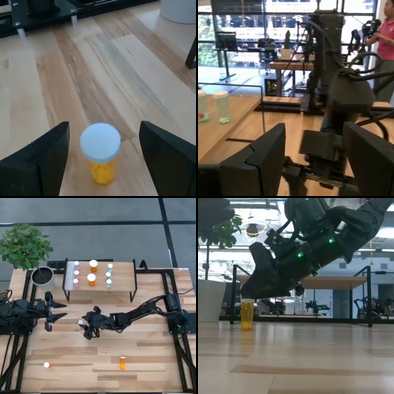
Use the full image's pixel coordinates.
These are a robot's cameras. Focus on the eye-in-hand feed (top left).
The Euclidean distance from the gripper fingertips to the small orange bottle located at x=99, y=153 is 1.6 centimetres.
